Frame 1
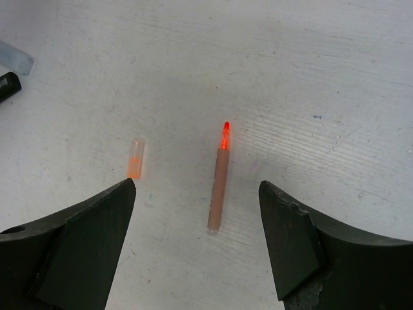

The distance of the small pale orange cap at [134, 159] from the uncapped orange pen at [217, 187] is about 9.3 centimeters.
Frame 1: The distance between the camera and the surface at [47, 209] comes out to 29.4 centimeters.
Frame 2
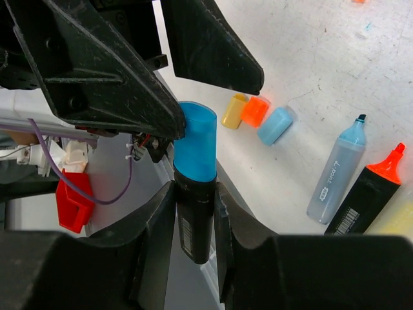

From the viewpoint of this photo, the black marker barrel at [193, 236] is 15.2 centimeters away.
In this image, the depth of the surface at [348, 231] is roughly 21.1 centimeters.
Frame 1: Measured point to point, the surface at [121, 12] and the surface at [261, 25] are 15.3 centimeters apart.
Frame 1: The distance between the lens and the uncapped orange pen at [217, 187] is 23.5 centimeters.
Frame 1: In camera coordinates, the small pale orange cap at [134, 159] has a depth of 26.3 centimeters.
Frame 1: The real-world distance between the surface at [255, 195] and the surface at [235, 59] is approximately 13.2 centimeters.
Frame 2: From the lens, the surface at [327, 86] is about 24.6 centimeters away.
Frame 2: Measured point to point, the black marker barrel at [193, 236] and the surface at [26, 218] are 268.3 centimeters apart.
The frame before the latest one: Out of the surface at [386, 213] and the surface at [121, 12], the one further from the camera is the surface at [121, 12].
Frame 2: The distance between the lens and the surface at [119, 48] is 10.4 centimeters.
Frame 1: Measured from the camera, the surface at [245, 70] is 24.1 centimeters away.
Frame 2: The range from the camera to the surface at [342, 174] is 21.8 centimeters.
